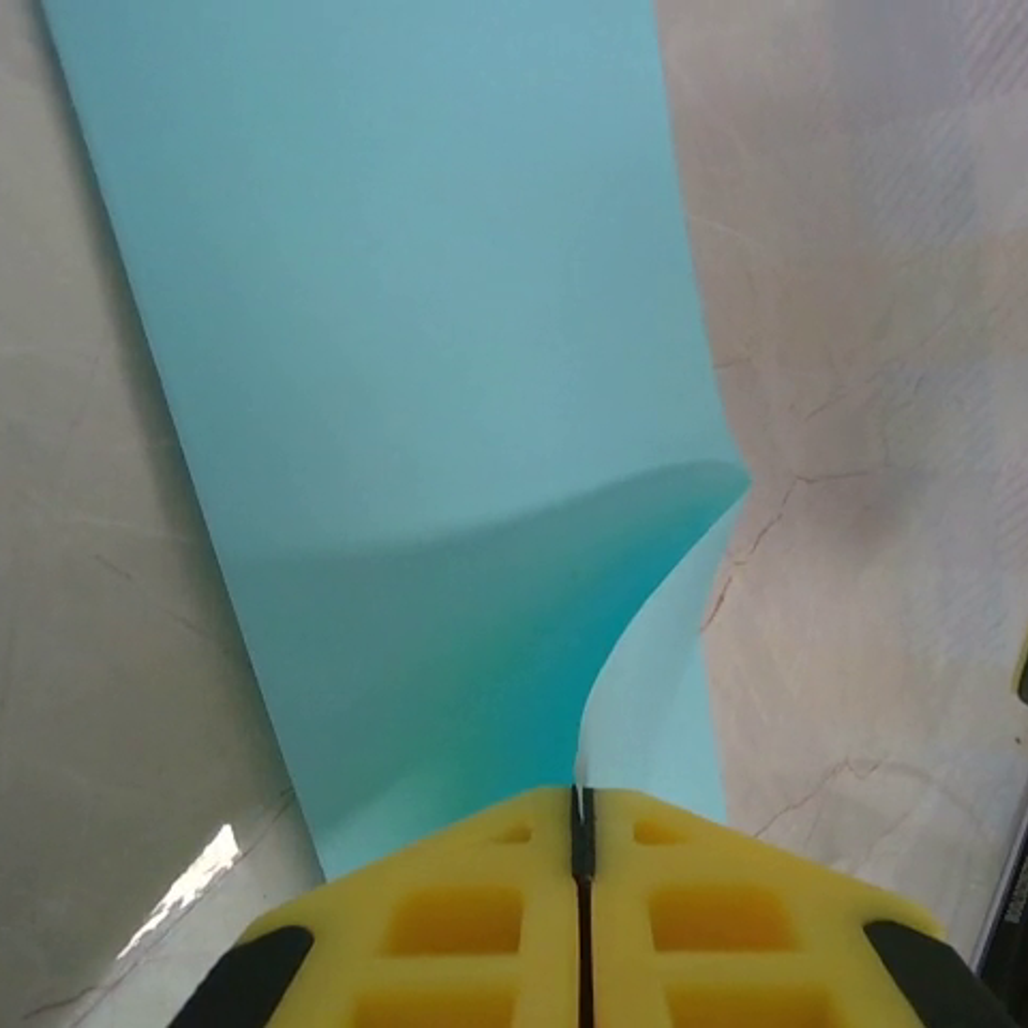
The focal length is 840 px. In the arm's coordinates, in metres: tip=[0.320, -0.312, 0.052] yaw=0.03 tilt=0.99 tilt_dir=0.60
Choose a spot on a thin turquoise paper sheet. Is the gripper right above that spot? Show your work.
Thin turquoise paper sheet: pixel (397, 215)
Spot straight below the gripper: (394, 782)
Error right in the image ~ -0.001 m
Error up in the image ~ 0.076 m
Image right, in the arm's axes = (cos(yaw), sin(yaw)) = (cos(0.03), sin(0.03)) = (1.000, 0.030)
Image up, in the arm's axes = (-sin(yaw), cos(yaw)) = (-0.030, 1.000)
Move = error right * image right + error up * image up = -0.001 * (1.000, 0.030) + 0.076 * (-0.030, 1.000) = (-0.003, 0.076) m
Goal = tip + move = (0.320, -0.312) + (-0.003, 0.076) = (0.317, -0.236) m
Length of the move = sqrt((-0.003)**2 + 0.076**2) = 0.076 m
Lined up (within 0.02 m)? 0.076 >= 0.02, so no
